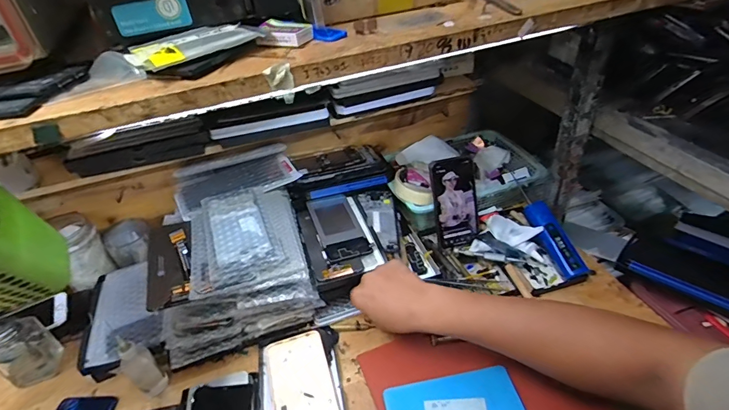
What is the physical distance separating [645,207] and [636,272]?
30.5 centimetres

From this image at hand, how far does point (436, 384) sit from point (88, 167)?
54.8 cm

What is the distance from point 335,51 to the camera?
1.135ft

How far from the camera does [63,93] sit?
31.7 cm

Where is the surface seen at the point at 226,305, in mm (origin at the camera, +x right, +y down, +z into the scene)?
(-177, 129, 529)

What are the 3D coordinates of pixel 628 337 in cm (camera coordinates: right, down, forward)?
(24.9, 12.5, 39.0)

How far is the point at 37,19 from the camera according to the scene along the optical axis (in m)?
0.337

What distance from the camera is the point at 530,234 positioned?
0.633 m

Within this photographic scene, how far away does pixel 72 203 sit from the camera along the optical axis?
65.4 cm

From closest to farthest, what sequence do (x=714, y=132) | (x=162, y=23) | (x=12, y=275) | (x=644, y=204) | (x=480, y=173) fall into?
(x=12, y=275), (x=162, y=23), (x=714, y=132), (x=480, y=173), (x=644, y=204)

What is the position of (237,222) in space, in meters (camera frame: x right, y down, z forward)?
(-0.172, 0.024, 0.559)

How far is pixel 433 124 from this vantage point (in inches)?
31.08

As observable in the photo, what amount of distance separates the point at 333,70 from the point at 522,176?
0.496m

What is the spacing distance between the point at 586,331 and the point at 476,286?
20.5 cm

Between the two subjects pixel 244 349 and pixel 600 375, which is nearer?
pixel 600 375

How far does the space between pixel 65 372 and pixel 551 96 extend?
2.663 feet

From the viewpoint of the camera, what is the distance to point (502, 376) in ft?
1.606

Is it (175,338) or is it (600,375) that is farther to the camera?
(175,338)

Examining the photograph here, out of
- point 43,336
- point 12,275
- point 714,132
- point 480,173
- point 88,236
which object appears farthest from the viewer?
point 480,173

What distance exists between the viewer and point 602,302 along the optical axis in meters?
0.567

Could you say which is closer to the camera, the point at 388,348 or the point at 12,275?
the point at 12,275

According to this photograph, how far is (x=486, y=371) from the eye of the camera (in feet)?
1.628

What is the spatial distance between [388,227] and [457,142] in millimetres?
265
